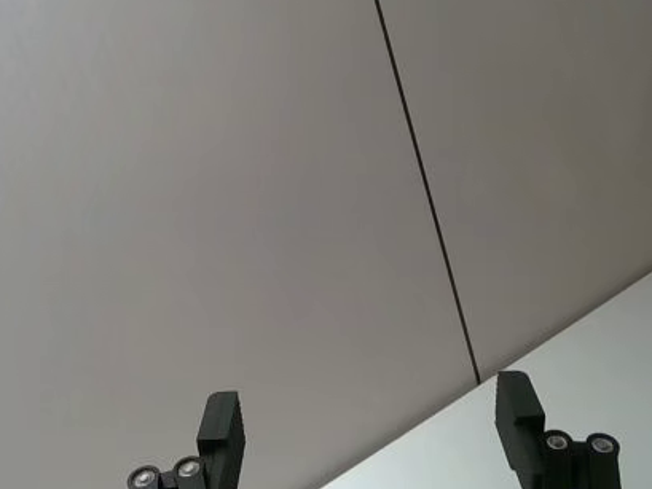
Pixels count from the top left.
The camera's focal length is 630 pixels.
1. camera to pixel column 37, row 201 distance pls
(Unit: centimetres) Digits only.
41.9
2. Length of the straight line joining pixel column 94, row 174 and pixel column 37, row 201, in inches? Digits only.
1.6
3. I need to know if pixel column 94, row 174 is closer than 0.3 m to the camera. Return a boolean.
False
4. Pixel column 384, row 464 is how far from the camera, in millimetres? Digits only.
560
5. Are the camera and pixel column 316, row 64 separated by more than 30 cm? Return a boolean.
True
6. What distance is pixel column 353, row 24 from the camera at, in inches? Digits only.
19.3
